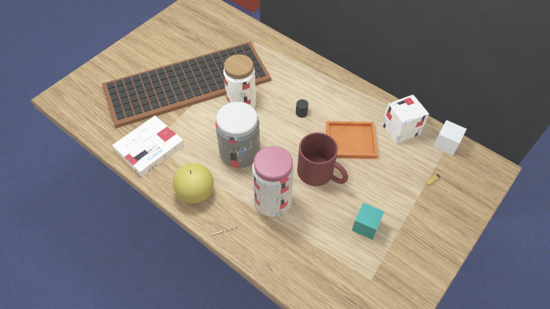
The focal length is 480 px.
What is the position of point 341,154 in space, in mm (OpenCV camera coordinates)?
(135, -1, 974)

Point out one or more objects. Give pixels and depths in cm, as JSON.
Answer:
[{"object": "block", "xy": [449, 137], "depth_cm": 96.2}, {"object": "tray", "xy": [353, 138], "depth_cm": 100.8}, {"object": "jar", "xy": [239, 80], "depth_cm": 95.4}]

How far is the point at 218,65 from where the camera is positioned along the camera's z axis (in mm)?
1105

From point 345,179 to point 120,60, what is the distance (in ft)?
2.017

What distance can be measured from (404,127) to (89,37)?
164.2cm

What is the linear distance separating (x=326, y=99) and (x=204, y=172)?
34.8 cm

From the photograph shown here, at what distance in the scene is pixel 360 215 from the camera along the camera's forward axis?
0.863 metres

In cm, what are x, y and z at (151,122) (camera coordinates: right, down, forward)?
(-25.8, -6.7, 100.4)

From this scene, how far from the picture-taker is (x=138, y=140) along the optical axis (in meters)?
0.977

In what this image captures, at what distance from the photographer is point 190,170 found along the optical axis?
0.868 meters

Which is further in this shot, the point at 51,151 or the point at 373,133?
the point at 51,151

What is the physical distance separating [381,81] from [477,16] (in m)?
0.394

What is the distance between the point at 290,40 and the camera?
1181mm

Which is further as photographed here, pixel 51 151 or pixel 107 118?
pixel 51 151

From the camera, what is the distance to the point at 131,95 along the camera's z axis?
105.3 cm

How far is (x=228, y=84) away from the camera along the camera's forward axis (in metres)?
0.970

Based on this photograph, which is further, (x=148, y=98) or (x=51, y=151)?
(x=51, y=151)

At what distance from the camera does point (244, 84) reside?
0.964 meters
